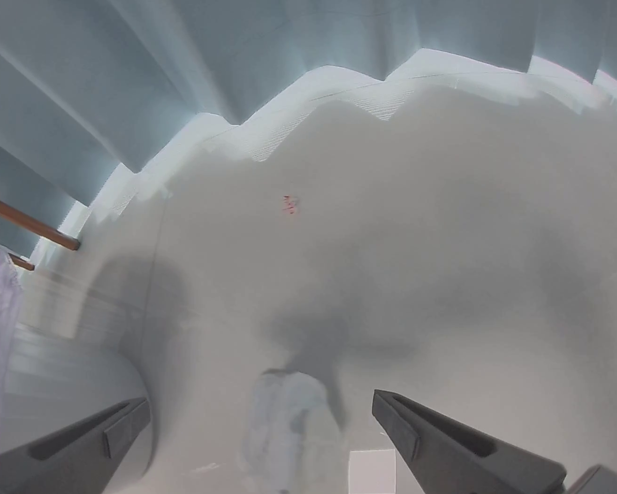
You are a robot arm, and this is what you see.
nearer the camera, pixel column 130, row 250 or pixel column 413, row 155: pixel column 413, row 155
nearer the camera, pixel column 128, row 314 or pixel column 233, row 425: pixel column 233, row 425
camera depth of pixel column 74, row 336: 0.287 metres
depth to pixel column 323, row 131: 0.327 metres
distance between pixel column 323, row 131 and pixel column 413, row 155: 0.125 metres
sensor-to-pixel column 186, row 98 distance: 0.351 metres
